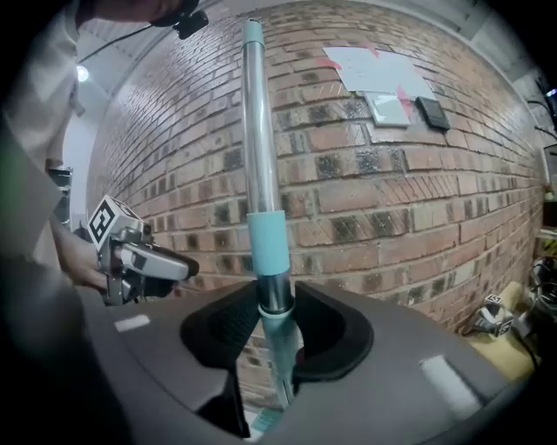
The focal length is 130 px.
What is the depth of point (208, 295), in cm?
6.6
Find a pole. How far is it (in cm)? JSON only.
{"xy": [265, 216], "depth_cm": 8.3}
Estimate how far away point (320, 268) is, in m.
0.245
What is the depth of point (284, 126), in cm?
24.6
